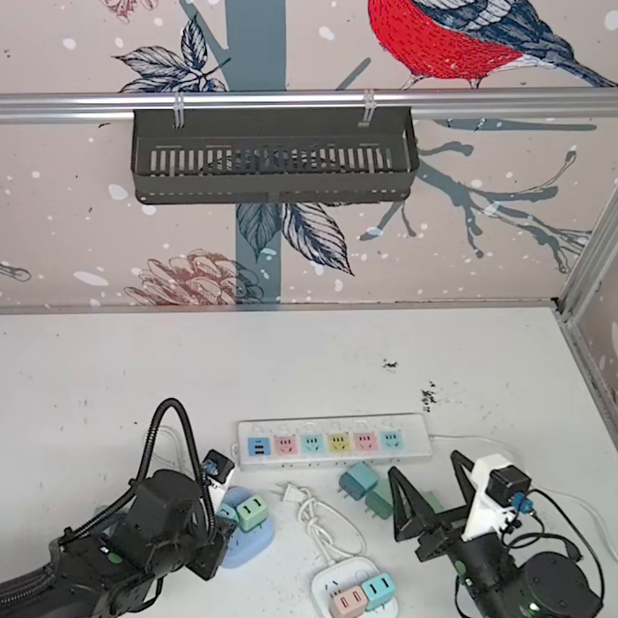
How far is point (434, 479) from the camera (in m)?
0.996
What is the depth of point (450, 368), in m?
1.143
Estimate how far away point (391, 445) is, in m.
1.003
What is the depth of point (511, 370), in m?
1.140
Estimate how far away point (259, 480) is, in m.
0.989
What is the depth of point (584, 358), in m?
1.212
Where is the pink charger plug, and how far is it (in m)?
(349, 606), 0.799 m
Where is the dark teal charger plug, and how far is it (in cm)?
(358, 481), 96.4 cm
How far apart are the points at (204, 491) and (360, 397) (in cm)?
44.8
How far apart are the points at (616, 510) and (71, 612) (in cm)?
81.4
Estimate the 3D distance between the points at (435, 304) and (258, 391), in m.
0.433
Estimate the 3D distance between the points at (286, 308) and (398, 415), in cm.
35.8
